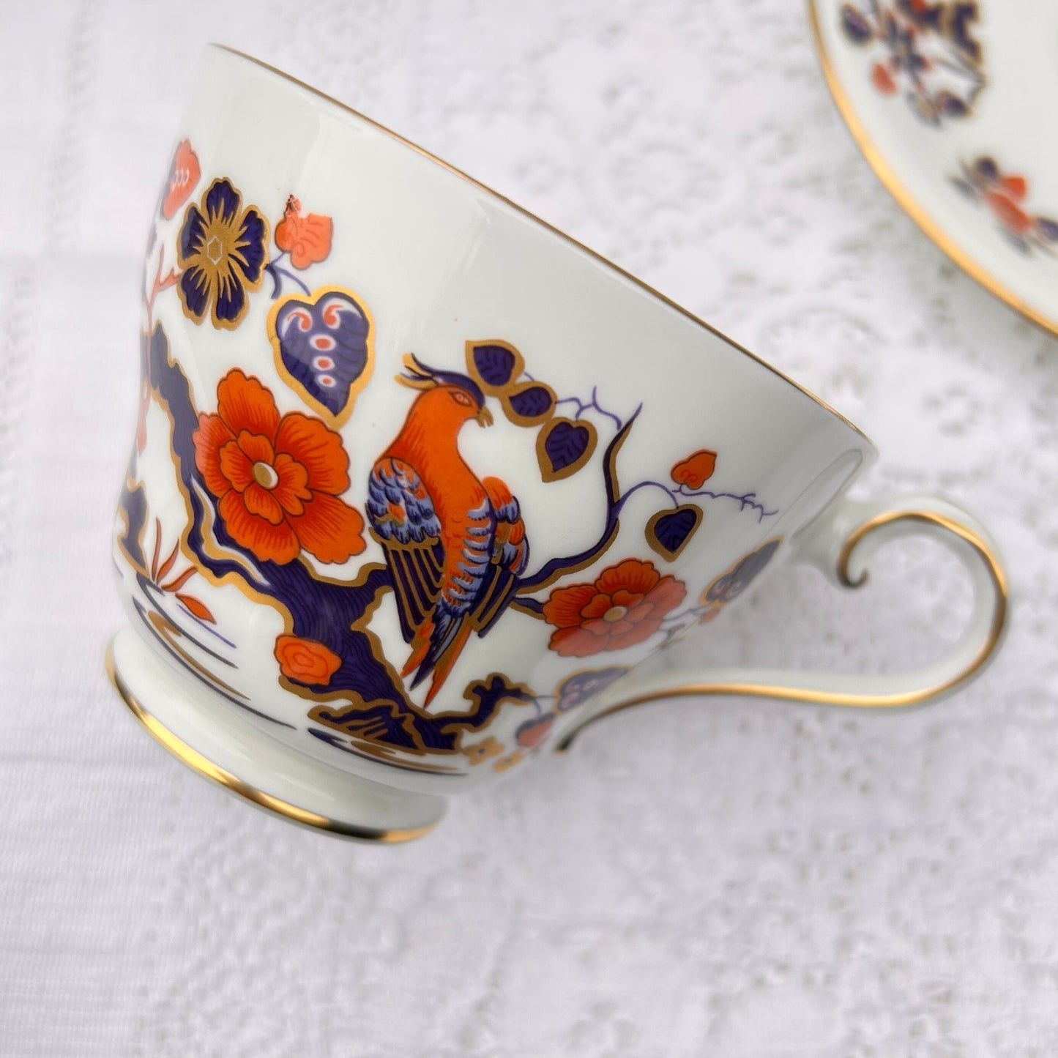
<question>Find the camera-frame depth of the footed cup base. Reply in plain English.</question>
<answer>The footed cup base sits about 17.9 cm away.</answer>
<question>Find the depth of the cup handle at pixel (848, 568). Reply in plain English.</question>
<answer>The cup handle at pixel (848, 568) sits about 18.0 cm away.</answer>
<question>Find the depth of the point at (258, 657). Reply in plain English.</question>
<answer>The point at (258, 657) sits about 16.3 cm away.</answer>
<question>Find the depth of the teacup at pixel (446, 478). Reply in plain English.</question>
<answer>The teacup at pixel (446, 478) sits about 14.8 cm away.</answer>
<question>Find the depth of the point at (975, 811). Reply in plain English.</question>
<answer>The point at (975, 811) sits about 21.6 cm away.</answer>
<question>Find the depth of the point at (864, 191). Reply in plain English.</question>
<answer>The point at (864, 191) sits about 22.2 cm away.</answer>
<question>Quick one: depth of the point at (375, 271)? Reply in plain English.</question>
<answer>About 14.3 cm.</answer>
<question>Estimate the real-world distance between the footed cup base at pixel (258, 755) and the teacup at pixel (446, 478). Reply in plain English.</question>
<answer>Just about 4.9 cm.</answer>
